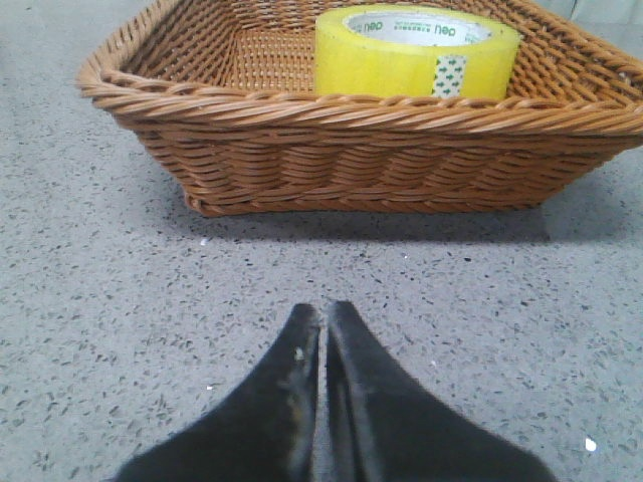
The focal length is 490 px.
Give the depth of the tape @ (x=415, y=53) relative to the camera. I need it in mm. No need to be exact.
Around 234 mm
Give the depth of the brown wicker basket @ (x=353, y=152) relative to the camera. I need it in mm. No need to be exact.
Around 195 mm
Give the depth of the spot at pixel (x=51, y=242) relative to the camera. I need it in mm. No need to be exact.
Around 212 mm
